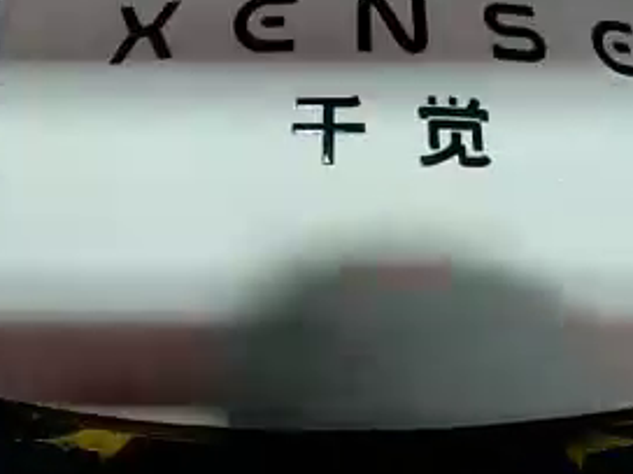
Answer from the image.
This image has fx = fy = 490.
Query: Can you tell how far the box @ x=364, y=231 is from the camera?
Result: 9.2 cm
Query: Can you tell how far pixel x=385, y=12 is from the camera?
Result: 10.0 cm
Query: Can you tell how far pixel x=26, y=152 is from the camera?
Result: 9.9 cm
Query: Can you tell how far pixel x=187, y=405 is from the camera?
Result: 8.8 cm
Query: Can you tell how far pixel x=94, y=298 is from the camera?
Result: 9.2 cm
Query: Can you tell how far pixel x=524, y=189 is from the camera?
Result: 9.3 cm
